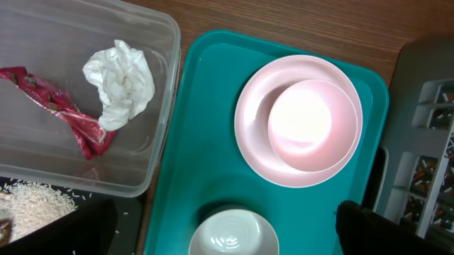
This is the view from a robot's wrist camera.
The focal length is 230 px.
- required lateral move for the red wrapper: Left.
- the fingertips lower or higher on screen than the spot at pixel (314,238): Higher.
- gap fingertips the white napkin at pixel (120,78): 22.9 centimeters.
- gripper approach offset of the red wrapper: 18.2 centimeters.
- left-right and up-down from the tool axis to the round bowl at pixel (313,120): Right by 12.6 centimeters, down by 6.8 centimeters.
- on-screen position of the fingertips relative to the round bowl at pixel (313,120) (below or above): Below.
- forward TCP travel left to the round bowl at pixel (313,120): 24.0 centimeters.
